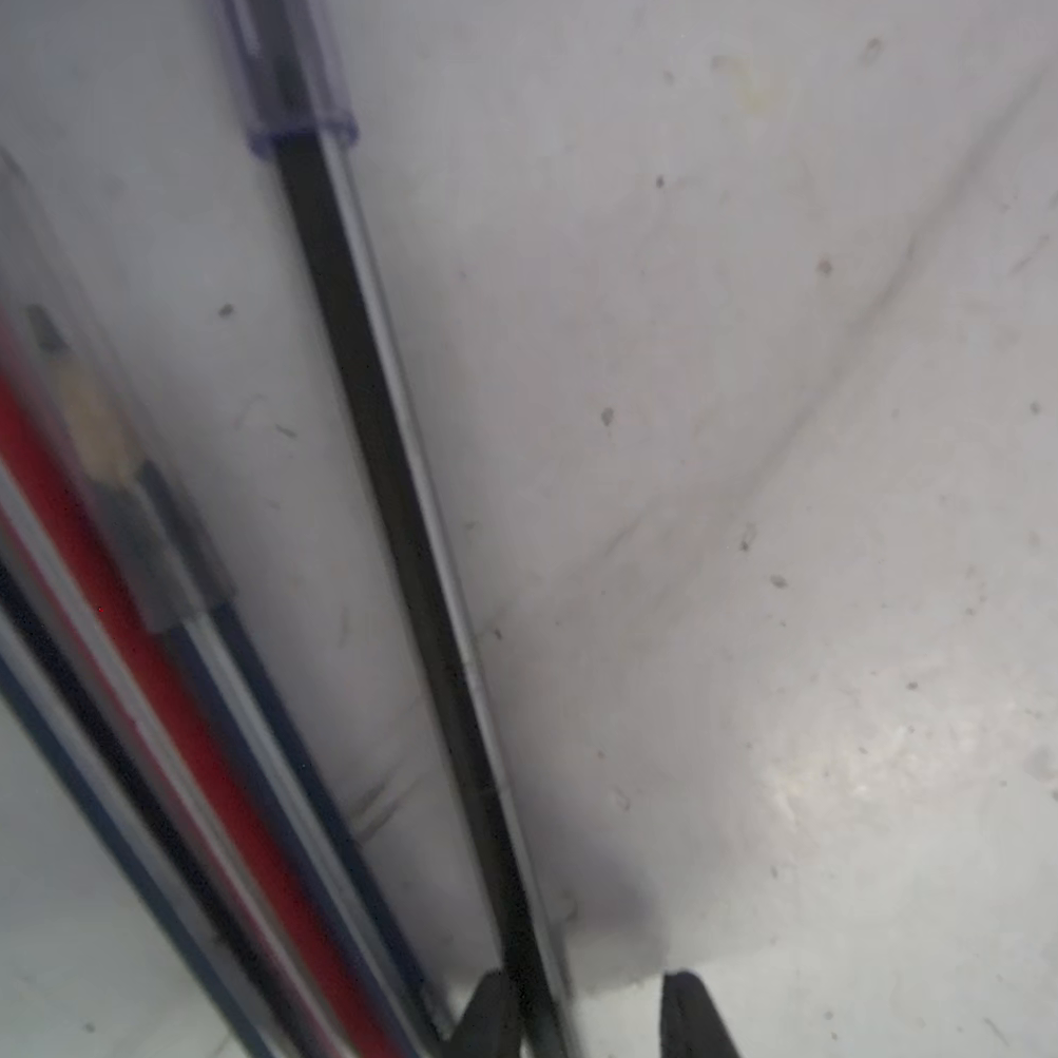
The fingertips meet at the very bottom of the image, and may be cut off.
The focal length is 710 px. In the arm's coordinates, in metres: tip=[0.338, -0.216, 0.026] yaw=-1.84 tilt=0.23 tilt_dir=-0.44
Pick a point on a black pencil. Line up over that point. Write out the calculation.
Black pencil: pixel (395, 481)
Going straight down, the gripper lands at: (602, 975)
Error right in the picture: about -0.023 m
Error up in the picture: about 0.066 m
Picture right, in the arm's axes = (cos(yaw), sin(yaw)) = (cos(-1.84), sin(-1.84)) = (-0.266, -0.964)
Picture up, in the arm's axes = (-sin(yaw), cos(yaw)) = (0.964, -0.266)
Move = error right * picture right + error up * picture up = -0.023 * (-0.266, -0.964) + 0.066 * (0.964, -0.266) = (0.070, 0.005) m
Goal = tip + move = (0.338, -0.216) + (0.070, 0.005) = (0.408, -0.211) m
Length of the move = sqrt(0.070^2 + 0.005^2) = 0.070 m
Lined up before moving (within 0.02 m)? 0.070 >= 0.02, so no
